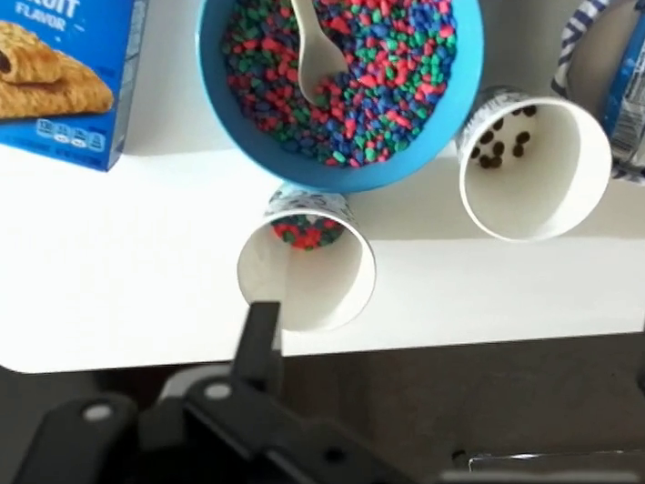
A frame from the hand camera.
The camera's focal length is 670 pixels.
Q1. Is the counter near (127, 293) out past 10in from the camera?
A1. Yep.

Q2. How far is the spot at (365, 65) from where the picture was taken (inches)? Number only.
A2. 18

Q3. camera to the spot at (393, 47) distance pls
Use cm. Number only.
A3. 43

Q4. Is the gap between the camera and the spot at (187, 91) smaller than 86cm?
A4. Yep.

